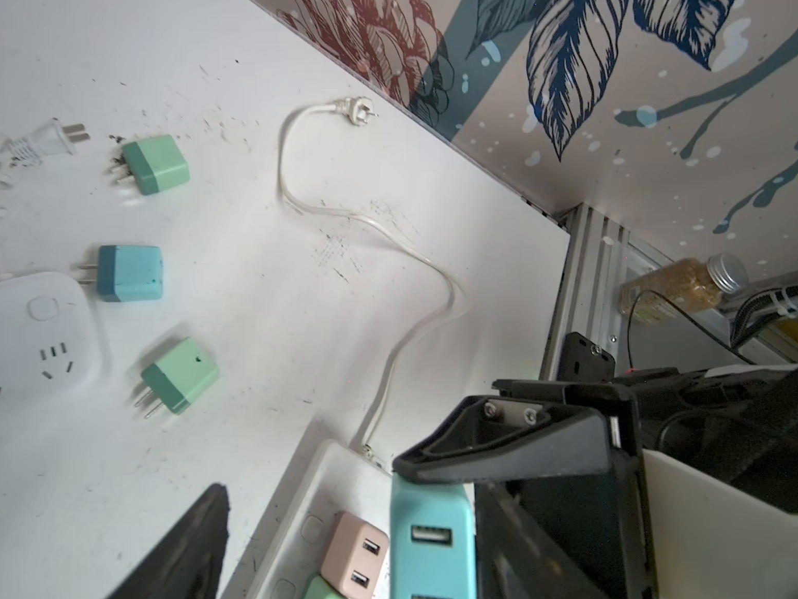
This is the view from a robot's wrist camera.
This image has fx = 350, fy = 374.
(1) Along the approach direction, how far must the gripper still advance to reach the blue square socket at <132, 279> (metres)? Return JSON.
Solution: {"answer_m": 0.205}
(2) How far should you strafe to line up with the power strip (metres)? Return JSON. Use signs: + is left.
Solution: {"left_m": 0.241}
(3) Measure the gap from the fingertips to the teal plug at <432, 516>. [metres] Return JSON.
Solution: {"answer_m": 0.031}
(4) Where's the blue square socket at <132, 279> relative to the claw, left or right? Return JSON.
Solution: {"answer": "left"}
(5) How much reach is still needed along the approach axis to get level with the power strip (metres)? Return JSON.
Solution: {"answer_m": 0.149}
